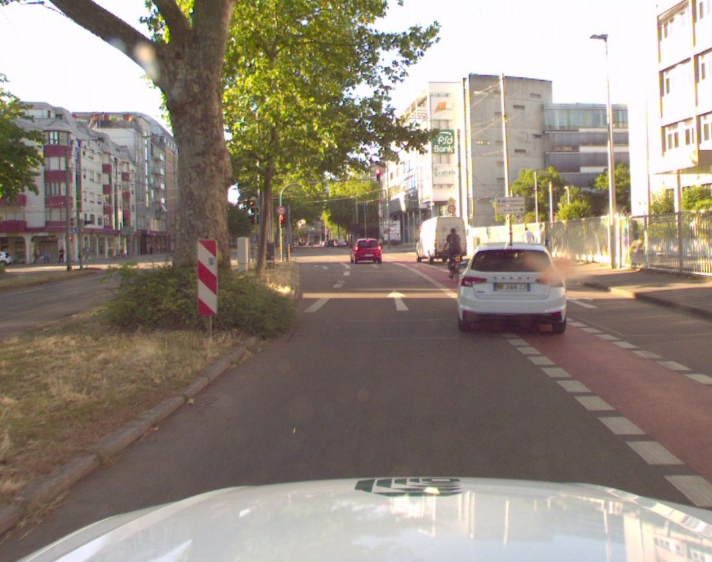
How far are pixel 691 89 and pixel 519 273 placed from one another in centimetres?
4718

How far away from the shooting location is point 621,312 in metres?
12.5

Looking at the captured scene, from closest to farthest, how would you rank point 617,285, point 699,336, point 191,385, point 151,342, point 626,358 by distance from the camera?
1. point 191,385
2. point 626,358
3. point 151,342
4. point 699,336
5. point 617,285

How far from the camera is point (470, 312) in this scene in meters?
9.64

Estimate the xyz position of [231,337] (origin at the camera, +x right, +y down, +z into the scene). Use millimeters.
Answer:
(-1693, 748, 9102)

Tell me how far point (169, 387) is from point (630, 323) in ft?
25.8

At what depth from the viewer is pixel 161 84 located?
451 inches

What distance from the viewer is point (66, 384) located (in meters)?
6.53

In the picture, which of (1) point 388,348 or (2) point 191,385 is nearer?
(2) point 191,385

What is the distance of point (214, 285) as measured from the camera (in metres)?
8.83

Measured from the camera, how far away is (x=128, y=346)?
27.7ft

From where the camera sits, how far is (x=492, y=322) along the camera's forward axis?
31.5 feet

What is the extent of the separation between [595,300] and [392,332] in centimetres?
672

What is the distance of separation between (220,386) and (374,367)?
71.1 inches

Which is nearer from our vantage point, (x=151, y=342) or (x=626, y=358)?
(x=626, y=358)

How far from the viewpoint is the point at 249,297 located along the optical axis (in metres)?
10.5

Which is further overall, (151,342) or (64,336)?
(64,336)

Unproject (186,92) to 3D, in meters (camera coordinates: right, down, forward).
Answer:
(-2.89, -3.24, 11.13)

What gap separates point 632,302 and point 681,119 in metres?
42.0

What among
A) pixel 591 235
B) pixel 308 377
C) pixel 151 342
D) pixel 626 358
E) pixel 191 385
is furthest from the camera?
pixel 591 235

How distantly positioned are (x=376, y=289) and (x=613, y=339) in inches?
385

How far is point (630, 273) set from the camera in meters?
20.8

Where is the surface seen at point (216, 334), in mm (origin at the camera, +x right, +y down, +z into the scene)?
(-1929, 730, 9279)
